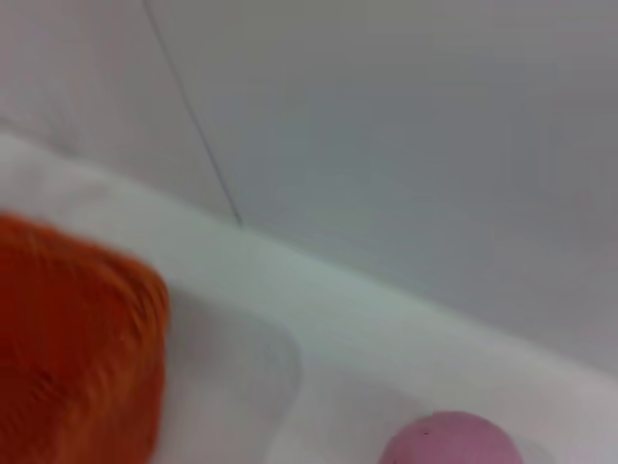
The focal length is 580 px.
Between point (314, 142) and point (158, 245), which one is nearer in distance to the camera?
point (314, 142)

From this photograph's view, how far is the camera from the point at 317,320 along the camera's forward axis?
1.070 feet

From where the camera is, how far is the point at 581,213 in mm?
218

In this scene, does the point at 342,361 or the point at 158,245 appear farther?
the point at 158,245

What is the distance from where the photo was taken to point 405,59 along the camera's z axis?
21.0cm

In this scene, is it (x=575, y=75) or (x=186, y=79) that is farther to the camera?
(x=186, y=79)

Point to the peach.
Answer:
(449,442)

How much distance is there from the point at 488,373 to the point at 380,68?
0.162 meters

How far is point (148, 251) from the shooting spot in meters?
0.378

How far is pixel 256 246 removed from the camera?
36.9 cm

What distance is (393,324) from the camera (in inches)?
12.50

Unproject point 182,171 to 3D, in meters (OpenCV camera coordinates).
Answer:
(-0.083, -0.039, 0.368)

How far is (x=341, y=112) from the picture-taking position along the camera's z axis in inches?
9.79

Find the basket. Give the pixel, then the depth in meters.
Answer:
(72, 349), 0.301 meters

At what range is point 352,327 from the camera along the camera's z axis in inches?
12.60

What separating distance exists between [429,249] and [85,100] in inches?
9.27

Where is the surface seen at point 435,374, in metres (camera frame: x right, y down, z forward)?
(0.060, 0.071, 0.295)

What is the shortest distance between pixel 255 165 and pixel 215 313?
0.294ft

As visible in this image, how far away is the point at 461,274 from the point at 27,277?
21.2 cm
